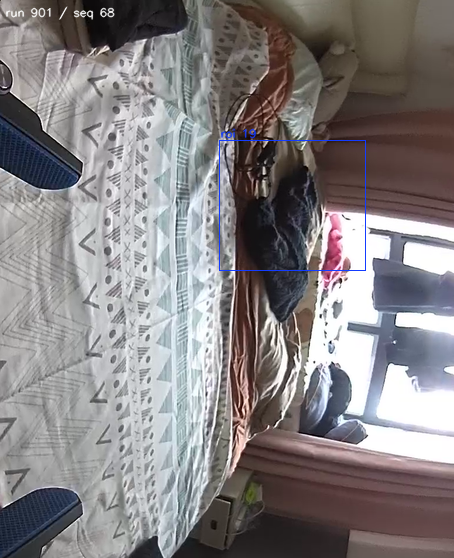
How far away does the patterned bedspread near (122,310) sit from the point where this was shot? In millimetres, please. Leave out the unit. 579
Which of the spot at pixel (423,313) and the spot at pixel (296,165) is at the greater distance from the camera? spot at pixel (423,313)
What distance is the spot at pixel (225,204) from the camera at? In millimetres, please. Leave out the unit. 995
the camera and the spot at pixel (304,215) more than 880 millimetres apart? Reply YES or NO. YES
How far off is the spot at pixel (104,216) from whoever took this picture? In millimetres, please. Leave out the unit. 510
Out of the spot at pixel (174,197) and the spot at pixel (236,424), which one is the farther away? spot at pixel (236,424)
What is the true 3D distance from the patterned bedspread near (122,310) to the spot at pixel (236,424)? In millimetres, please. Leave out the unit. 838
